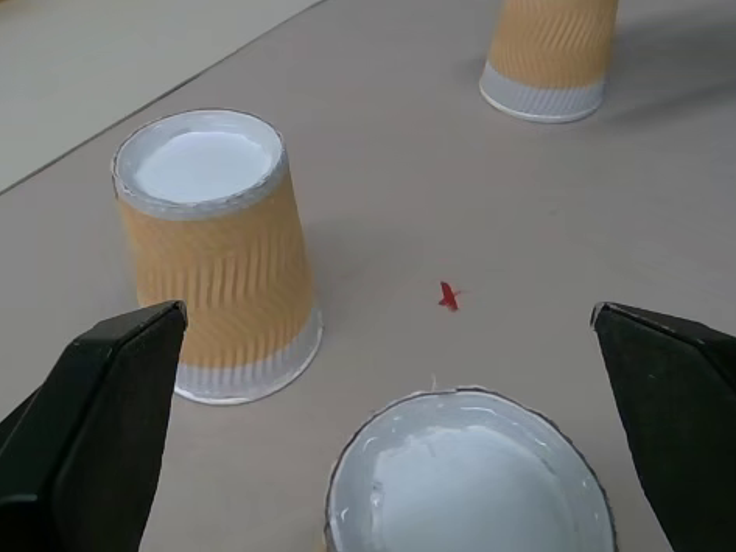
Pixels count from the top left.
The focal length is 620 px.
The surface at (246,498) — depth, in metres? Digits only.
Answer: 0.195
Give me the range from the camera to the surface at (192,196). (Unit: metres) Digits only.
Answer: 0.181
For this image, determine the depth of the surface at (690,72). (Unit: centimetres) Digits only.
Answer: 39.4
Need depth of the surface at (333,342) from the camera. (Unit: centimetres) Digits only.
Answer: 24.0
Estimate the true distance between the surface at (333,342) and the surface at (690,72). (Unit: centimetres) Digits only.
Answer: 30.6
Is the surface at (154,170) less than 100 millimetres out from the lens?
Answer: no
